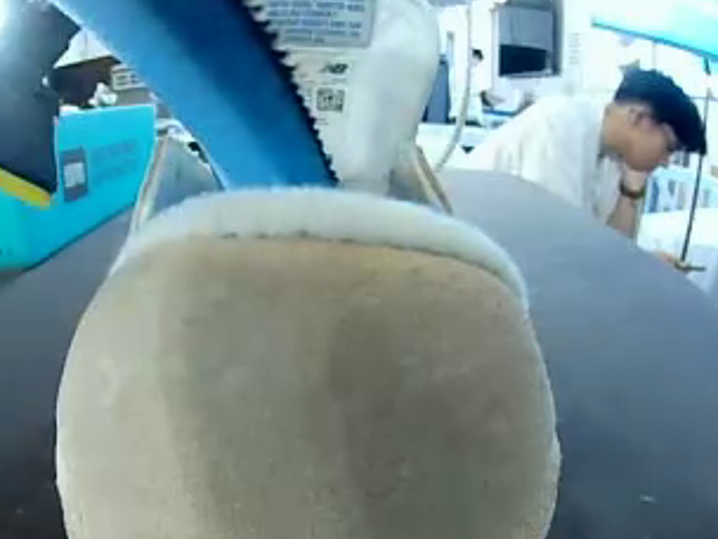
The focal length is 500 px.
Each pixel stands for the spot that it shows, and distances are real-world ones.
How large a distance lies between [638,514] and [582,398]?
0.269ft

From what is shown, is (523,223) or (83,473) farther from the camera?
(523,223)

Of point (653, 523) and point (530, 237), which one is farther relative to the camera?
point (530, 237)

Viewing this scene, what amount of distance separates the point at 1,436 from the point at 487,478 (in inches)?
8.77

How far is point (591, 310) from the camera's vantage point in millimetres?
338

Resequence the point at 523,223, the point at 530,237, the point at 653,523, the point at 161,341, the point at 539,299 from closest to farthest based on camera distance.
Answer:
the point at 161,341 < the point at 653,523 < the point at 539,299 < the point at 530,237 < the point at 523,223

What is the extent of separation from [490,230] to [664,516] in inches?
15.80

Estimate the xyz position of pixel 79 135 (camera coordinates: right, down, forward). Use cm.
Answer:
(-29.6, -15.9, 47.2)

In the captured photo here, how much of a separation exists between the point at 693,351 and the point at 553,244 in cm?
23.0

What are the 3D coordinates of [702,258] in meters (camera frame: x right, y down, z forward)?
(1.309, -0.106, 1.589)

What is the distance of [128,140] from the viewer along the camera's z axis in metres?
0.605

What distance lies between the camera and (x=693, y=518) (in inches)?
5.86

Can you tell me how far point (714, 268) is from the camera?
1.570 meters

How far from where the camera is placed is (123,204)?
1.960 ft

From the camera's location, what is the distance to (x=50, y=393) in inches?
8.35

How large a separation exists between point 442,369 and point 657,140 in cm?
125.5

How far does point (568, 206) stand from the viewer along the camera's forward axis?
2.373ft

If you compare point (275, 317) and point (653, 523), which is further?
point (653, 523)

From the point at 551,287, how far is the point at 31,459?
367mm

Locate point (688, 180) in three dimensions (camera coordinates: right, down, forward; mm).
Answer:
(1646, -522, 2101)

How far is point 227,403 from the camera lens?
4.9cm

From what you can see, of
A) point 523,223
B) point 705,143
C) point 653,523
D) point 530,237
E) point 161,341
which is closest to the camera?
point 161,341

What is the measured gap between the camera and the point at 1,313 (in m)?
0.300
